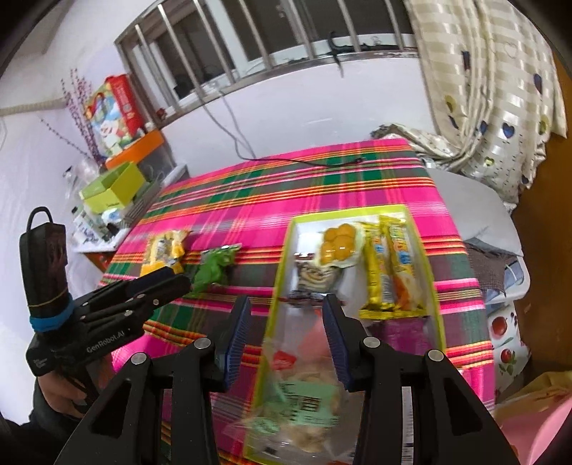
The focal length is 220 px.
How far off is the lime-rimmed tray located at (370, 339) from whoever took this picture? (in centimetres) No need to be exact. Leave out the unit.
8
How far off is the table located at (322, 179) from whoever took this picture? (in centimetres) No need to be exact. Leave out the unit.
40
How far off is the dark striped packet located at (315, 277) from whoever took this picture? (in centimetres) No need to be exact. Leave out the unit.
23
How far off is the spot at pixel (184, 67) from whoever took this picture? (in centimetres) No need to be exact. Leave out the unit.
58
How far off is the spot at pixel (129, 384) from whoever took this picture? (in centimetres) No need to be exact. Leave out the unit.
5
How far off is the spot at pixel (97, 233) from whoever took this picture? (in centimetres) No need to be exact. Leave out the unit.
63
